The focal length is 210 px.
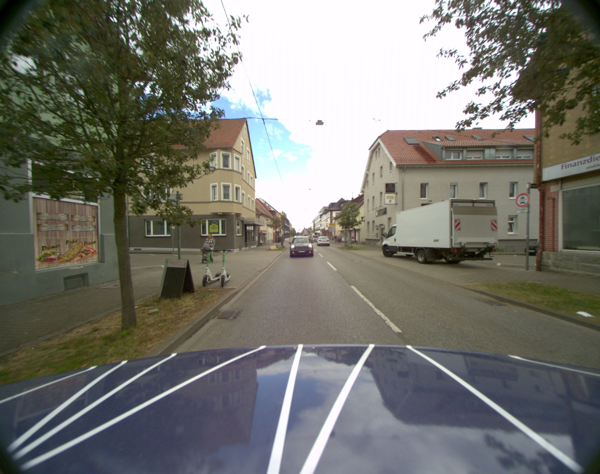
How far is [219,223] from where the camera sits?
81.6ft

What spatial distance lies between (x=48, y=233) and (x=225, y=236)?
584 inches

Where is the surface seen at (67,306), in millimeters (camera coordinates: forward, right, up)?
(5196, -5754, -1647)

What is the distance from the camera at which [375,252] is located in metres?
20.2

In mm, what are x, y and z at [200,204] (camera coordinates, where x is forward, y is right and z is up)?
(20161, -9599, 3298)

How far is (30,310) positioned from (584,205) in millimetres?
16120

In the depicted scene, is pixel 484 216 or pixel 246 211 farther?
pixel 246 211

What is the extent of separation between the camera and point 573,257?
7.25 metres

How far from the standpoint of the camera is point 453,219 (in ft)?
29.6

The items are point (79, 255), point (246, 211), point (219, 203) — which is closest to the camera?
point (79, 255)

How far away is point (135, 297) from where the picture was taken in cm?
595

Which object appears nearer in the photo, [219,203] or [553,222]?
[553,222]

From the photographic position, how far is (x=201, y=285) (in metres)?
6.46

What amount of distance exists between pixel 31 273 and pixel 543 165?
16430mm

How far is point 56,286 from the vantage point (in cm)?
558

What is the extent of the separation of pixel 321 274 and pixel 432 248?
18.7 ft

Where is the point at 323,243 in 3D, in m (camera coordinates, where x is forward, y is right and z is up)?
(30.62, 3.17, -0.57)

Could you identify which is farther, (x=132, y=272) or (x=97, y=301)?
(x=132, y=272)

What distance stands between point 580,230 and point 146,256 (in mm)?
23769

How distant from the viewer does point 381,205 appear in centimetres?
2480

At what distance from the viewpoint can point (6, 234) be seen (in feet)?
15.4

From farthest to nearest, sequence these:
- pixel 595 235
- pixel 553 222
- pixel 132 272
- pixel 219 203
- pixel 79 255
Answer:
pixel 219 203, pixel 132 272, pixel 553 222, pixel 595 235, pixel 79 255

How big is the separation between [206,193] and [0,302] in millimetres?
16793
